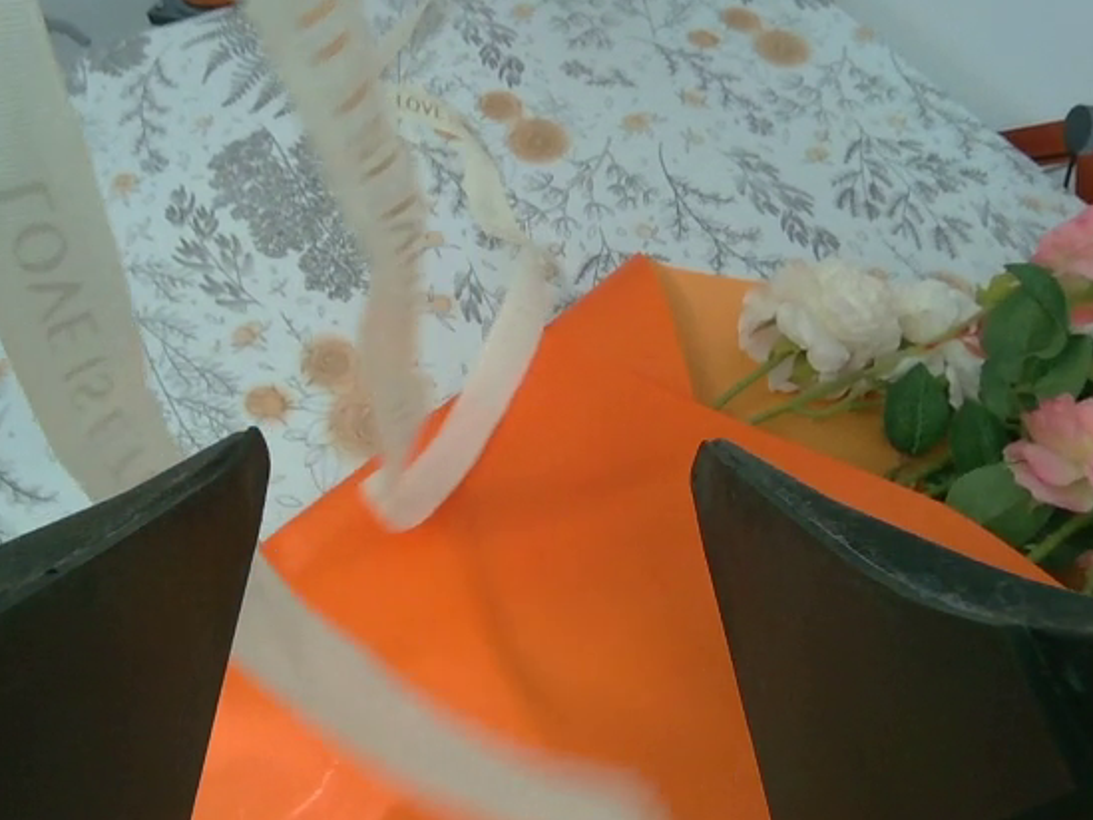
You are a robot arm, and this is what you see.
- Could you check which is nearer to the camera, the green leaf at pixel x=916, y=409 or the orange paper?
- The orange paper.
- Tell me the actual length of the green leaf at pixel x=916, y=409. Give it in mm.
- 41 mm.
